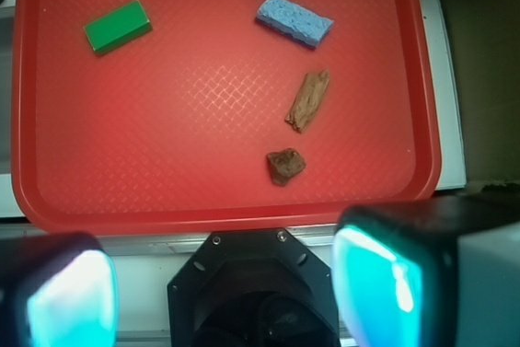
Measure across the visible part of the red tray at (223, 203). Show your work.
Real span ≈ 41.3 cm
Opposite edges: (13, 89), (428, 68)
Span in the image = √((428 − 13)² + (89 − 68)²) = 416 px
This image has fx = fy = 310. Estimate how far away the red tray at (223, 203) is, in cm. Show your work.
Distance = focal length × real span / span in the image = 310 × 41.3 / 416 = 30.8 cm
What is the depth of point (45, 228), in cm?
27.6
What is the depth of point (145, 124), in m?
0.296
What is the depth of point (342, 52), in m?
0.307
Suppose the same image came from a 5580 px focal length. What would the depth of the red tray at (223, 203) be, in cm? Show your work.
Distance = focal length × real span / span in the image = 5580 × 41.3 / 416 = 554.0 cm
